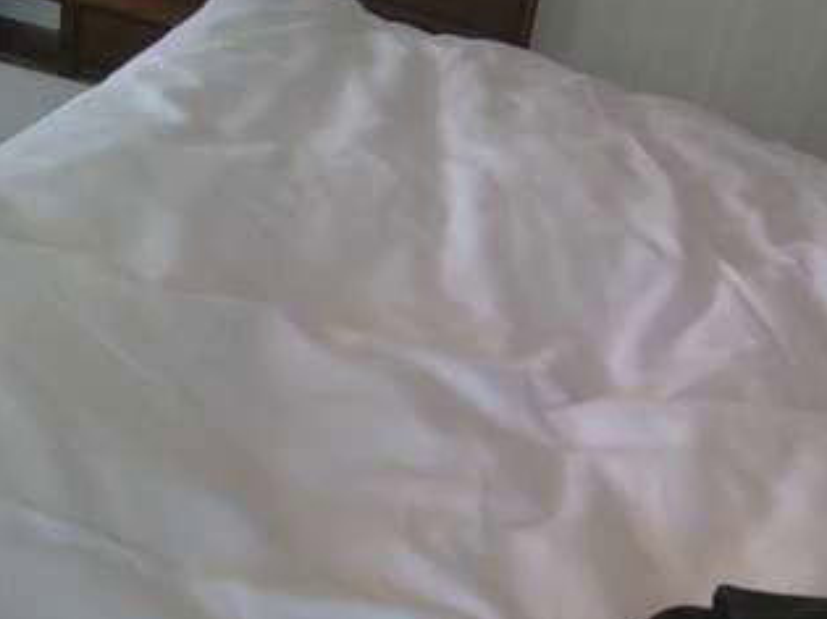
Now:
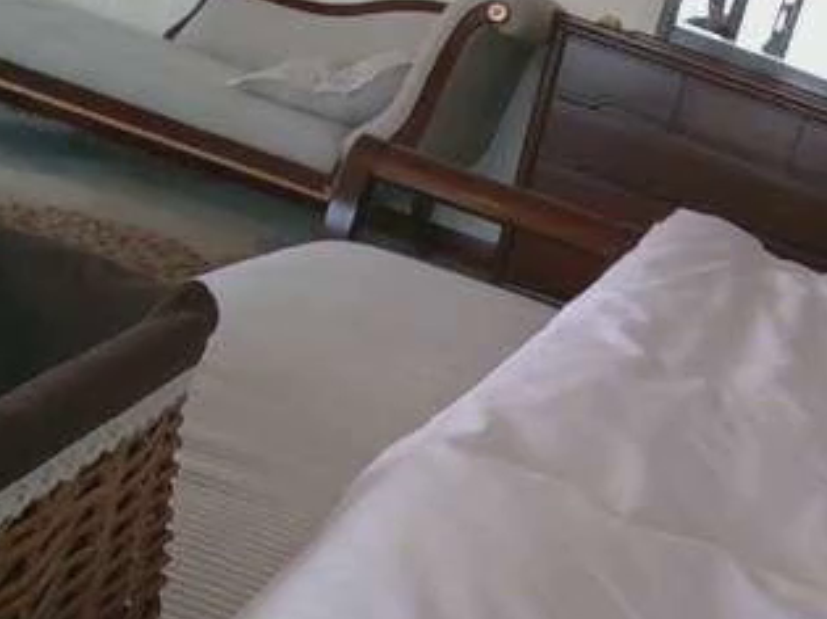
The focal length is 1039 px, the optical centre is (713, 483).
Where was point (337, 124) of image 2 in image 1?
out of view
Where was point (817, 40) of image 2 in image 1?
out of view
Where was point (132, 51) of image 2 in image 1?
out of view
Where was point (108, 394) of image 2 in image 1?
out of view
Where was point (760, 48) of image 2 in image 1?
out of view
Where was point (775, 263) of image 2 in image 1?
[375, 24]
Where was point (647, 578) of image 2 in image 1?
[168, 338]
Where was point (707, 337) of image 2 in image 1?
[279, 100]
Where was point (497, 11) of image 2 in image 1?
out of view
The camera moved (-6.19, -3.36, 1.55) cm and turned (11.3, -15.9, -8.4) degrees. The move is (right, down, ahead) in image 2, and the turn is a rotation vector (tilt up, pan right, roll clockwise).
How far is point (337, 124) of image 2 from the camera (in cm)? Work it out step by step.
Same point in image 1: out of view, so can't triangulate
Depth by eye: about 278.9 cm
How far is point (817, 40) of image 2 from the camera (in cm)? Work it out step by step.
Same point in image 1: out of view, so can't triangulate
Depth by eye: about 326.7 cm
